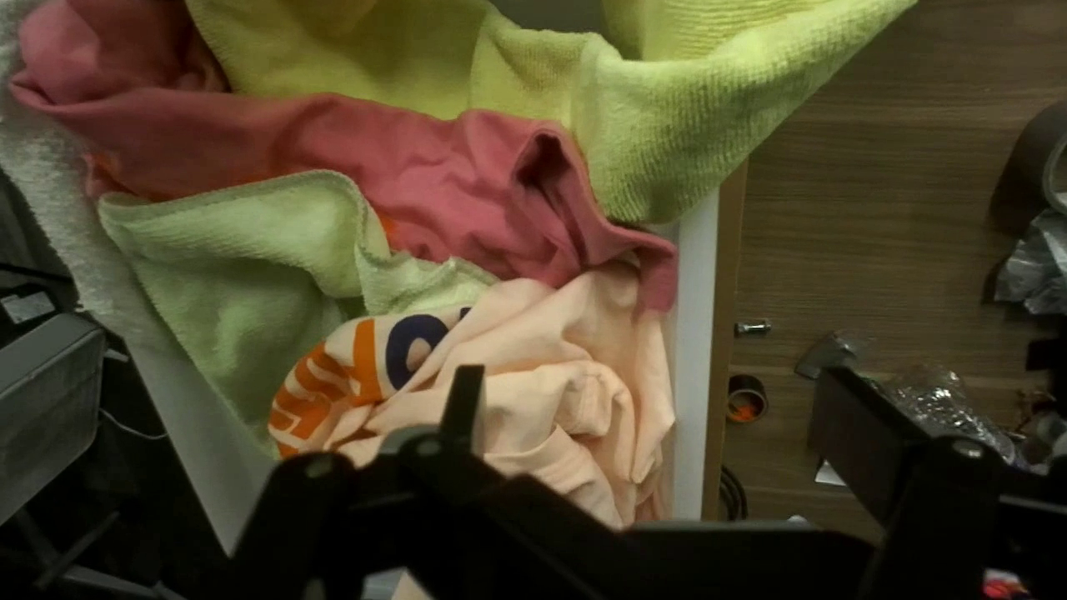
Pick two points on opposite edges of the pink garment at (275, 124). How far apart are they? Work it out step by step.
Actual span ≈ 19.3 cm
Opposite edges: (22, 68), (592, 195)
Span in pixels = sqrt((592 - 22)^2 + (195 - 68)^2) = 584 px
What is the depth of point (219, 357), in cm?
29.3
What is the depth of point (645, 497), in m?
0.290
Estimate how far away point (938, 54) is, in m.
0.496
